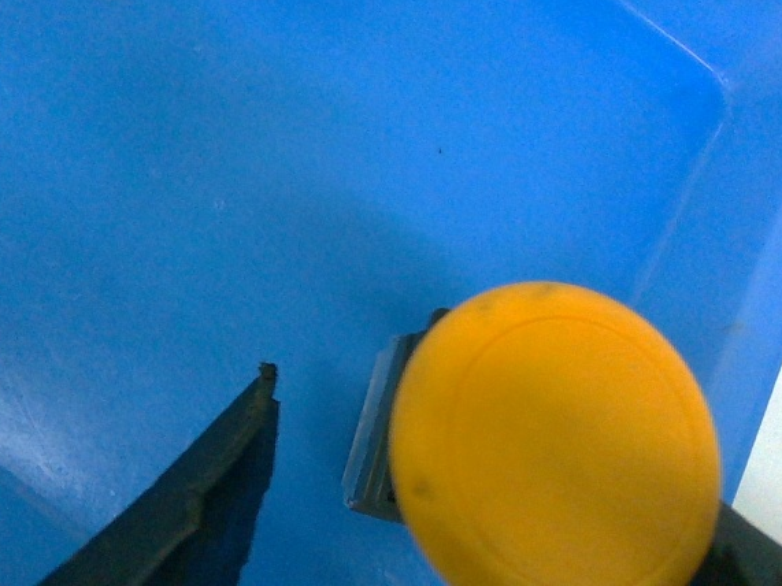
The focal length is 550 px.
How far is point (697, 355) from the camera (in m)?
0.13
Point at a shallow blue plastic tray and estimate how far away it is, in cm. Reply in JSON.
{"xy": [212, 154], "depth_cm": 14.4}
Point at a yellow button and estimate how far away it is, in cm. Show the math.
Position in the image: (558, 459)
Endpoints: (391, 434), (714, 434)
Span in the image = 714 − 391 = 323 px
Real span ≈ 3.9 cm
Distance = focal length × real span ÷ span in the image = 550 × 3.9 ÷ 323 = 6.6 cm
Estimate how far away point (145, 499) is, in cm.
7.2
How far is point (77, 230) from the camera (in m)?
0.13
